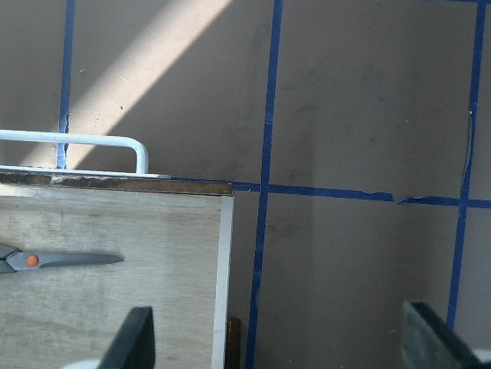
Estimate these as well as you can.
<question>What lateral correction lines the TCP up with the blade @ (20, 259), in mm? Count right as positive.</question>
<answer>-216</answer>
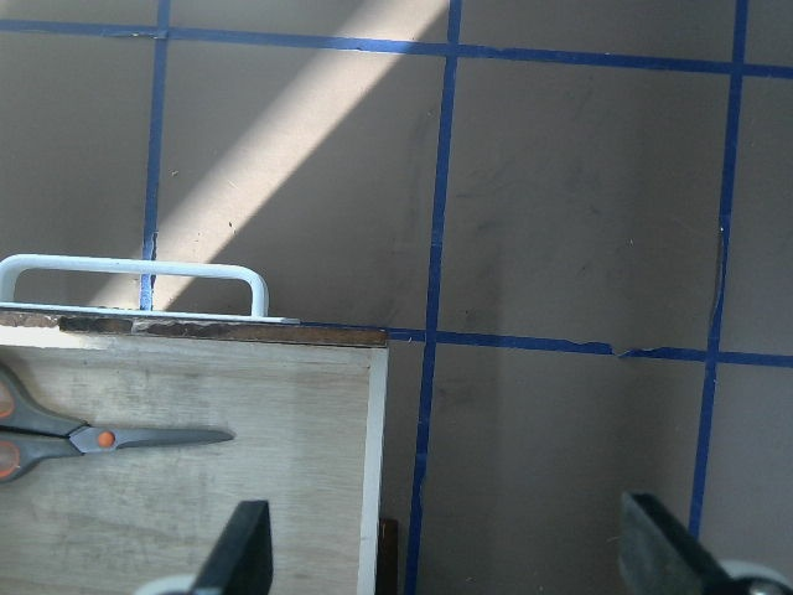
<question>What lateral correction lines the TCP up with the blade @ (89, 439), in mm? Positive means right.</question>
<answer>-213</answer>
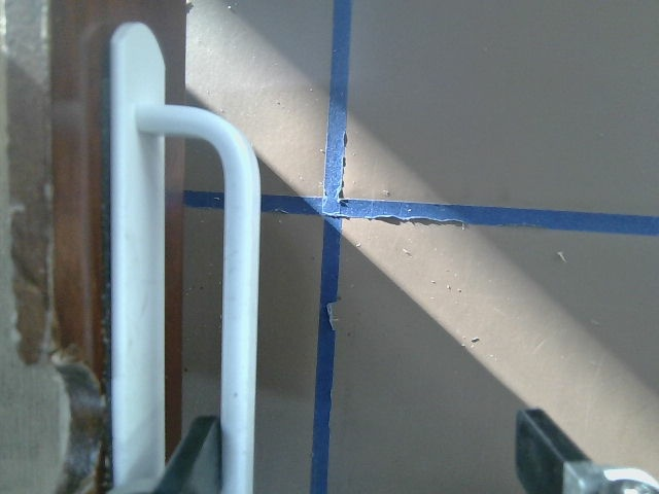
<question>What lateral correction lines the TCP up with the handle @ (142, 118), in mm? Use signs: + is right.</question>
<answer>-61</answer>
